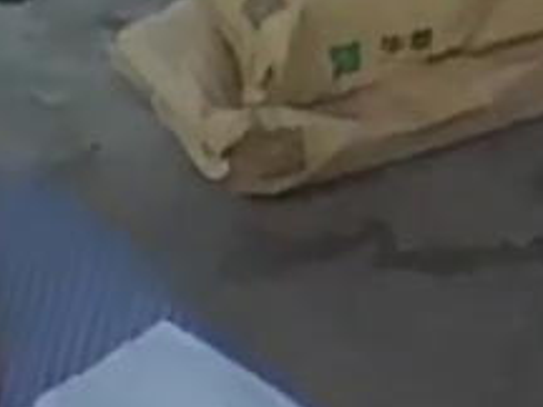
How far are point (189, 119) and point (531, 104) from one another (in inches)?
18.19

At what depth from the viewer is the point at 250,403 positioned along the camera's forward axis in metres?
0.52

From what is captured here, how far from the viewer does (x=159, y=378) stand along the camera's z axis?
519 millimetres

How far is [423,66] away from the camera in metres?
2.30

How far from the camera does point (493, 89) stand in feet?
7.47

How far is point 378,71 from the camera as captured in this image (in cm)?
226.4

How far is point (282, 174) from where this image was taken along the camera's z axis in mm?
2104

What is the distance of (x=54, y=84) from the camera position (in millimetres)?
2607

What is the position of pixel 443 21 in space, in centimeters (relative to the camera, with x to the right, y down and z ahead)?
(23.7, -25.2, 229.6)

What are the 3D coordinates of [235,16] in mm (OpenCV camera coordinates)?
(-52, -263, 2319)

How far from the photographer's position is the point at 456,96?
2.28 m

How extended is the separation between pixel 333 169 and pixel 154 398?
63.55 inches

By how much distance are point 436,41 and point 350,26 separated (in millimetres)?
156

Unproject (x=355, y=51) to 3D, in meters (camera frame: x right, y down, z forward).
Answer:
(0.113, -0.205, 2.230)

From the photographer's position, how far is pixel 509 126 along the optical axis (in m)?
2.22
